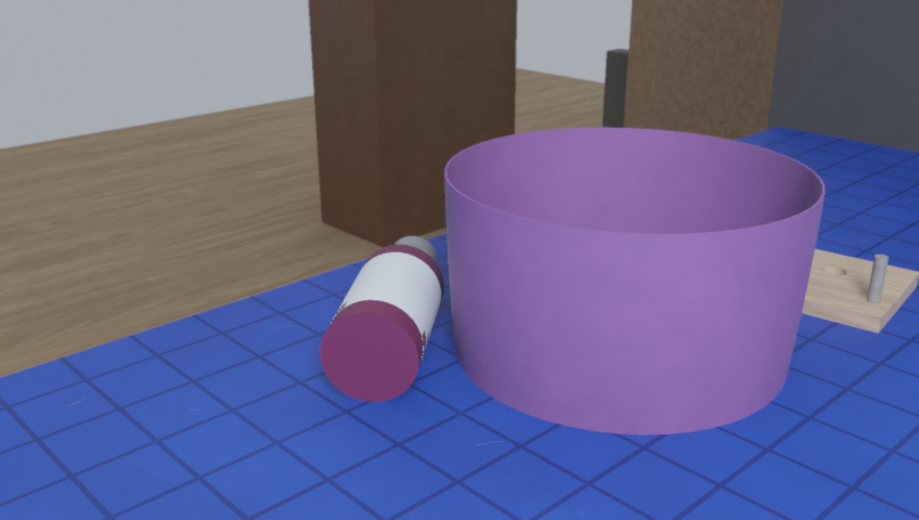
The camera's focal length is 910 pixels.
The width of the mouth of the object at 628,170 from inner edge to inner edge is 19 centimetres.
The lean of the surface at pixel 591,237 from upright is 1°.
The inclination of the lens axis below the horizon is 22°.
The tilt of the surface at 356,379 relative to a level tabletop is 90°.
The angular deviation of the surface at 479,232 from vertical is 1°.
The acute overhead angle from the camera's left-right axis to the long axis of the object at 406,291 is 83°.
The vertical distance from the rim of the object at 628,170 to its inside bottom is 10 centimetres.
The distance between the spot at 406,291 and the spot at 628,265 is 13 centimetres.
